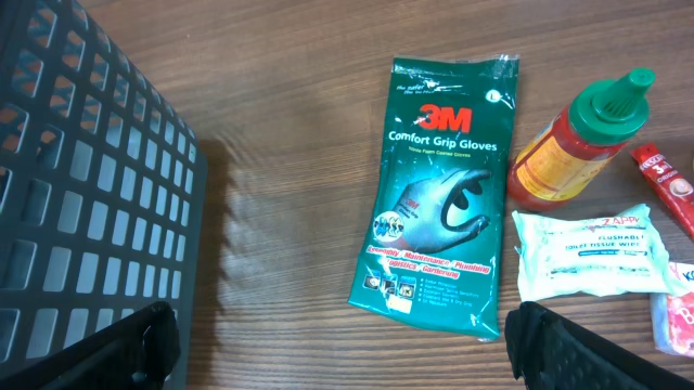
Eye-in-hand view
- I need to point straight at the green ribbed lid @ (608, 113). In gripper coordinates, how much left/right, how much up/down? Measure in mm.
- 159 millimetres right, 24 millimetres up.
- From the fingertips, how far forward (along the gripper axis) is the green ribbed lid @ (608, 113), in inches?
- 5.6 inches.
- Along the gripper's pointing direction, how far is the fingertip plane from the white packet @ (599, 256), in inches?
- 6.8 inches.
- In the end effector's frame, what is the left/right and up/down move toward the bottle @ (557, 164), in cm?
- 15.8 centimetres right, 2.2 centimetres down.
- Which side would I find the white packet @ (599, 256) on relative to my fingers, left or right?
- Right.
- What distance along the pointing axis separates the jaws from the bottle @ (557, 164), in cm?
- 17.7 centimetres.
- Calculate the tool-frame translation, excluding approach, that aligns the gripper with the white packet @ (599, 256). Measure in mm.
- 213 millimetres right, 104 millimetres down.
